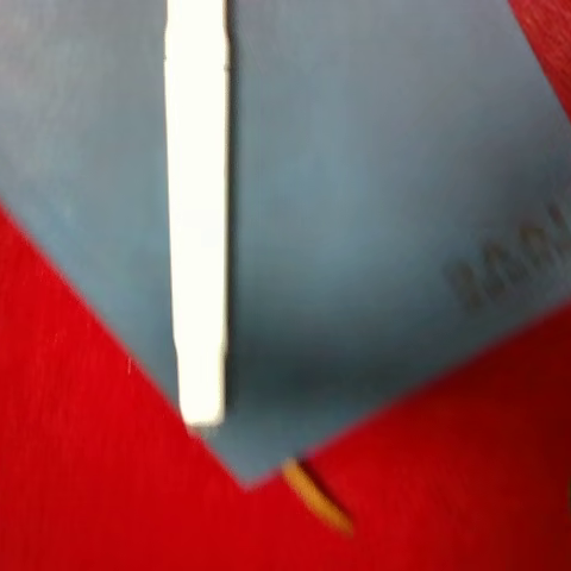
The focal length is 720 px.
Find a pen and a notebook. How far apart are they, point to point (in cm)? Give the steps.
Pen: at (198, 238), depth: about 21.7 cm
Notebook: at (382, 179), depth: about 22.2 cm
Difference in the image plane: about 5.9 cm
Depth difference = 22.2 - 21.7 = 0.5 cm
Straight-line distance = sqrt(difference in the image plane^2 + depth difference^2) = sqrt(5.9^2 + 0.5^2) = 5.9 cm
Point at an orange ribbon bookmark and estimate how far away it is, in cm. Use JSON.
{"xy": [317, 497], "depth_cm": 26.9}
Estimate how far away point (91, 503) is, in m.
0.270
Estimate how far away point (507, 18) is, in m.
0.208
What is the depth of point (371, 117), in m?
0.216
